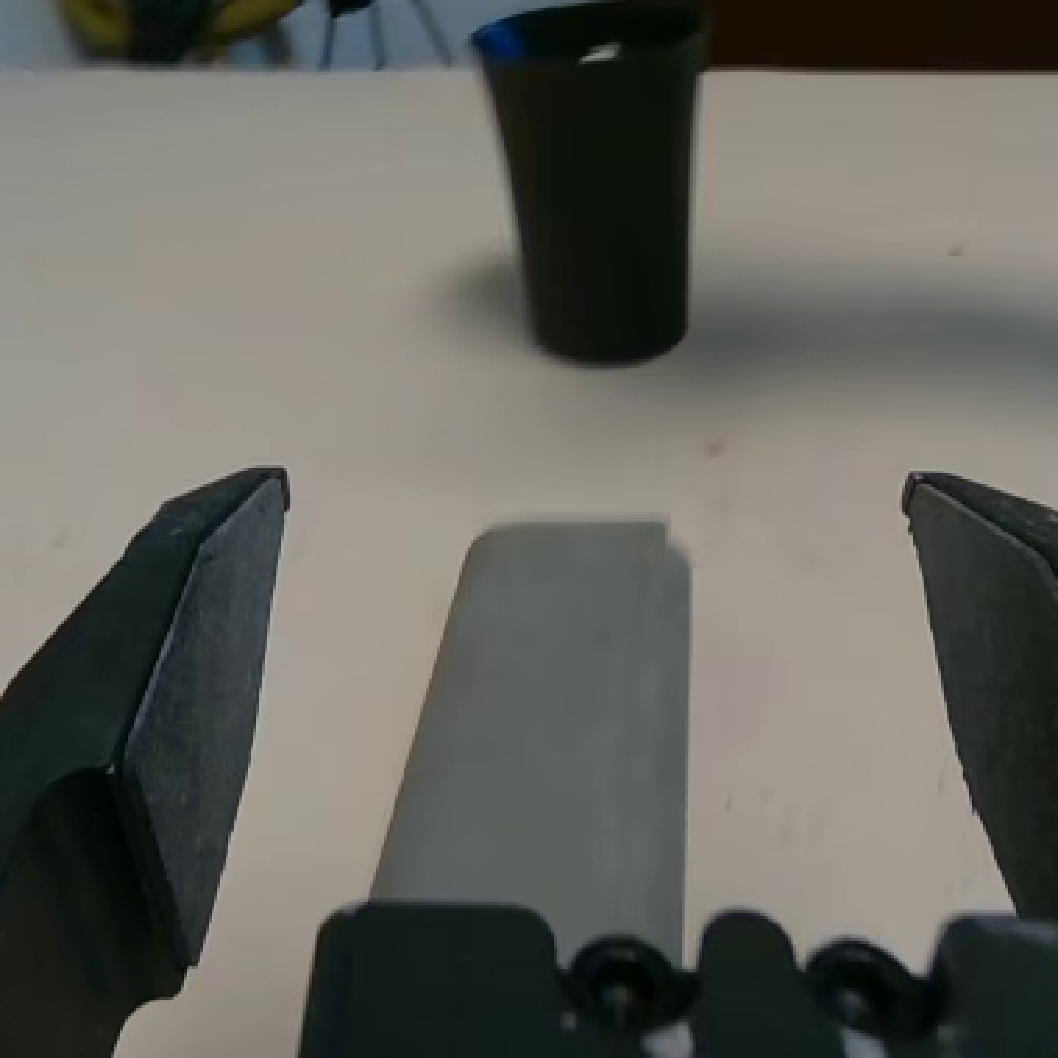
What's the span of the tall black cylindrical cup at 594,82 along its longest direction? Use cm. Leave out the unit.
12.9
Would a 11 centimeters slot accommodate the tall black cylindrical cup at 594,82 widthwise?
Yes
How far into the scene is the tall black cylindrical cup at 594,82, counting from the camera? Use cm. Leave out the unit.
33.2
